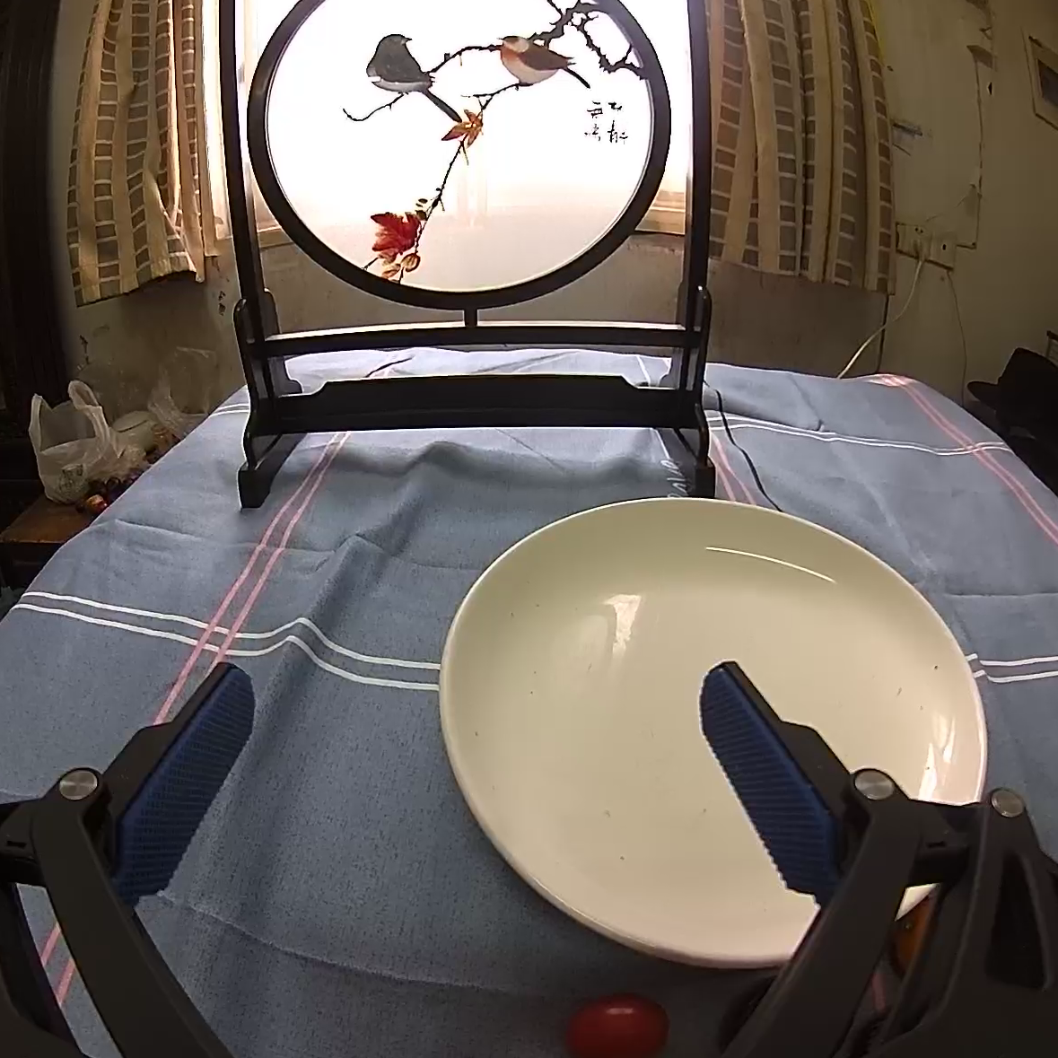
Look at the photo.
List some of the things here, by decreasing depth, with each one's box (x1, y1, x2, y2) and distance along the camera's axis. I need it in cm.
- white plastic bag: [147, 346, 221, 439], 114.2 cm
- white plastic bag: [29, 380, 141, 503], 90.1 cm
- white plate: [441, 498, 985, 966], 24.6 cm

